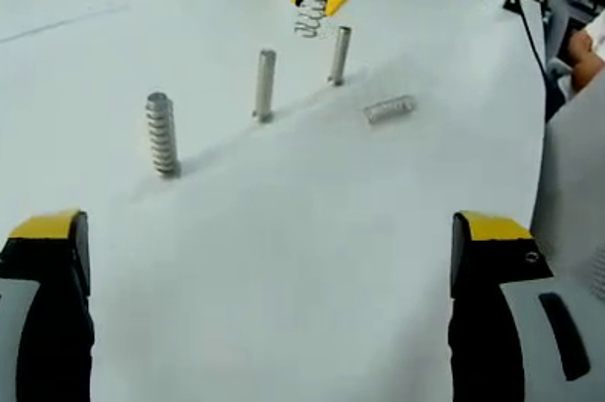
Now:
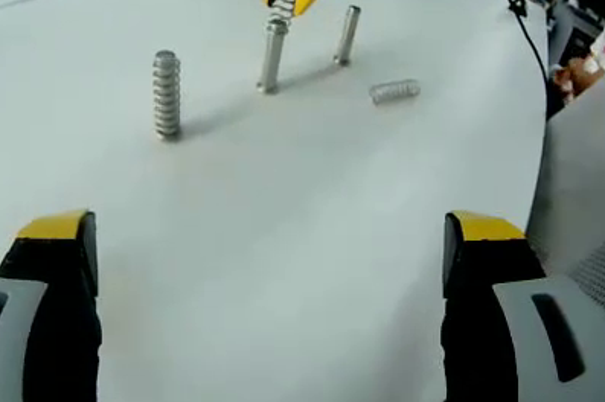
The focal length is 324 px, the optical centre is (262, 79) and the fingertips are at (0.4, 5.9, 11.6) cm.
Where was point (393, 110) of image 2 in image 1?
[389, 128]
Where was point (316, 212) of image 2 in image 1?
[314, 238]
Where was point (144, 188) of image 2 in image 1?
[144, 224]
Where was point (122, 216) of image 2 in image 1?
[124, 252]
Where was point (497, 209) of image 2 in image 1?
[503, 210]
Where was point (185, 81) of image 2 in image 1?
[177, 119]
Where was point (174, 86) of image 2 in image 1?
[168, 125]
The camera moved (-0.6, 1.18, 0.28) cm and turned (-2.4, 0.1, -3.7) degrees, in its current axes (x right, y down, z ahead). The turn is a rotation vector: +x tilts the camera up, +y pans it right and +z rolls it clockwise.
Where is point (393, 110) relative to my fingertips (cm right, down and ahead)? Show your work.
In image 1: (389, 128)
Lens distortion: too large to triangulate
Estimated depth ≈ 25.6 cm
Right of the camera ≈ 11.0 cm
Down from the camera ≈ 2.6 cm
From the fingertips = (right, down, depth) - fingertips = (11.0, 2.6, 25.6) - (0.4, 5.9, 11.6) = (10.6, -3.3, 14.0) cm
Between the fingers? no
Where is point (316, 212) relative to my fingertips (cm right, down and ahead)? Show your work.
In image 1: (314, 238)
Lens distortion: noticeable, but triangulation still works here
Corrected for the turn = (314, 238) rotated by (2.4, -0.1, 3.7) degrees = (303, 224)
Shift in x = 303 - 316 = -13 px
Pixels from centre = 303 - 262 = 41 px
Depth = (focal length · move right - pixels from centre · move ahead) / shift = (324 · (-0.6) - 41 · 0.28) / (-13) = (-194.4 - 11.48) / (-13) = -205.88 / (-13) = 15.8 cm
Right of the camera ≈ 2.8 cm
Down from the camera ≈ 7.0 cm
From the fingertips = (right, down, depth) - fingertips = (2.8, 7.0, 15.8) - (0.4, 5.9, 11.6) = (2.4, 1.1, 4.2) cm
Between the fingers? no
